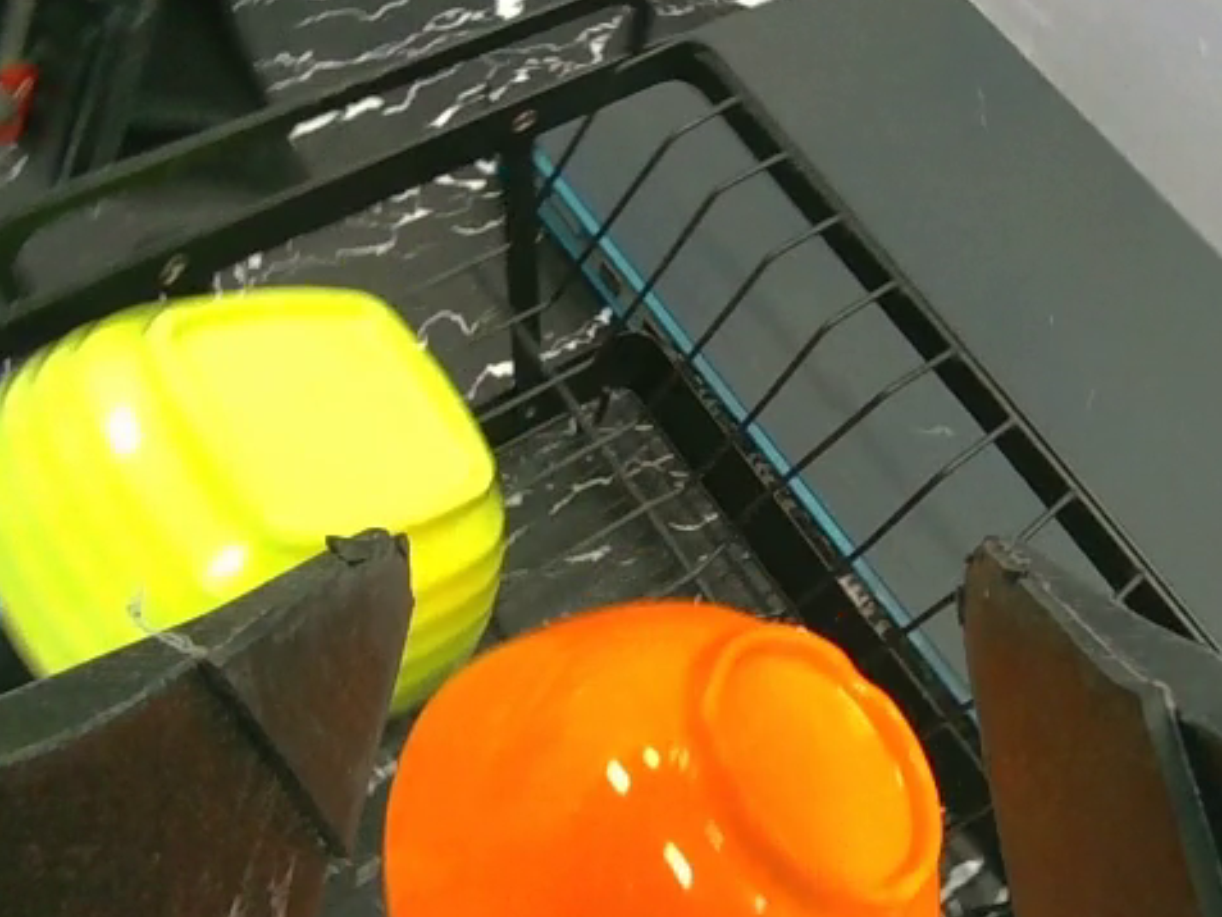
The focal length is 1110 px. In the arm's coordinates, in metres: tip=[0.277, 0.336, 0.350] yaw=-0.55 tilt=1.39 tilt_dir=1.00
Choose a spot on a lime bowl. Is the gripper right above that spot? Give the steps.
Lime bowl: at (226, 452)
Going straight down, the gripper lands at: (646, 664)
Gap right in the image: about -0.076 m
Gap up in the image: about 0.036 m
Image right, in the arm's axes = (cos(yaw), sin(yaw)) = (cos(-0.55), sin(-0.55)) = (0.853, -0.523)
Image up, in the arm's axes = (-sin(yaw), cos(yaw)) = (0.523, 0.853)
Move = gap right * image right + gap up * image up = -0.076 * (0.853, -0.523) + 0.036 * (0.523, 0.853) = (-0.046, 0.070) m
Target = tip + move = (0.277, 0.336) + (-0.046, 0.070) = (0.231, 0.406) m
Distance to move = sqrt((-0.046)^2 + 0.070^2) = 0.084 m
Lined up (within 0.02 m)? 0.084 >= 0.02, so no
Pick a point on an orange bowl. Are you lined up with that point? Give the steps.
Orange bowl: at (675, 826)
Going straight down, the gripper lands at: (646, 664)
Gap right in the image: about 0.005 m
Gap up in the image: about -0.027 m
Image right, in the arm's axes = (cos(yaw), sin(yaw)) = (cos(-0.55), sin(-0.55)) = (0.853, -0.523)
Image up, in the arm's axes = (-sin(yaw), cos(yaw)) = (0.523, 0.853)
Move = gap right * image right + gap up * image up = 0.005 * (0.853, -0.523) + (-0.027) * (0.523, 0.853) = (-0.010, -0.026) m
Target = tip + move = (0.277, 0.336) + (-0.010, -0.026) = (0.267, 0.310) m
Distance to move = sqrt((-0.010)^2 + (-0.026)^2) = 0.028 m
Lined up (within 0.02 m)? 0.028 >= 0.02, so no
